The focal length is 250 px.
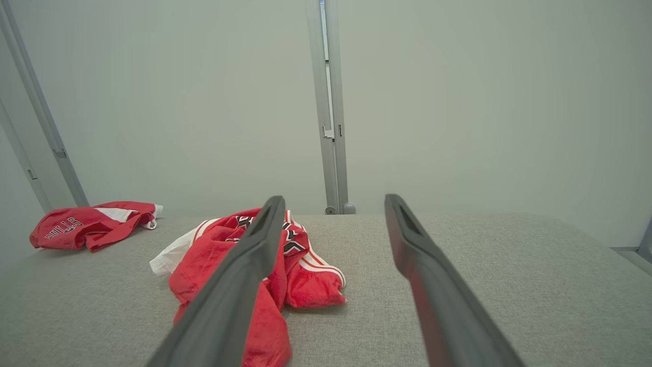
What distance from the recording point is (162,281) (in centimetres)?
34.8

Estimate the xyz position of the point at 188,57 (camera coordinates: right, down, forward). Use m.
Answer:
(-0.366, -0.337, 0.659)

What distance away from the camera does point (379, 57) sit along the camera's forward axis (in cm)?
59.2

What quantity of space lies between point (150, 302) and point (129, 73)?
2.273 feet

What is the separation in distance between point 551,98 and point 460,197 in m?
0.308

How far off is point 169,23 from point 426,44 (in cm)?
64.9

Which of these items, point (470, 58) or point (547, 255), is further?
point (470, 58)

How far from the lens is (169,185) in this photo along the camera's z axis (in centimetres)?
80.6

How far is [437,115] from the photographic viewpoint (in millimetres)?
613

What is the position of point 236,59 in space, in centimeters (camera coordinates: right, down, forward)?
(-22.9, -32.0, 64.3)

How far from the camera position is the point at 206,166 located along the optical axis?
0.761 meters

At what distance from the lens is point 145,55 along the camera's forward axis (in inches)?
26.48

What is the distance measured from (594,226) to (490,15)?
61.8cm

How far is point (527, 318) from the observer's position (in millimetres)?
255

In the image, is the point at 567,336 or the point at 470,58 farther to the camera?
the point at 470,58

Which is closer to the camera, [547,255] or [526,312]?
[526,312]

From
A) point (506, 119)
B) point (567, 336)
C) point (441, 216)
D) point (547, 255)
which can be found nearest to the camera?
point (567, 336)

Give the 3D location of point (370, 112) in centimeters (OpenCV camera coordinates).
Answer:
(11.6, -18.0, 63.5)

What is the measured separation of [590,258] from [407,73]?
484mm

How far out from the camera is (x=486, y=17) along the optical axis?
0.532m

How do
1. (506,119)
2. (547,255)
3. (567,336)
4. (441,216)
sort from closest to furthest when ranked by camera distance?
(567,336) < (547,255) < (441,216) < (506,119)

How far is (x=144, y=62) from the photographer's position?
26.75 inches

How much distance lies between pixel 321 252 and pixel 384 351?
16.9 centimetres
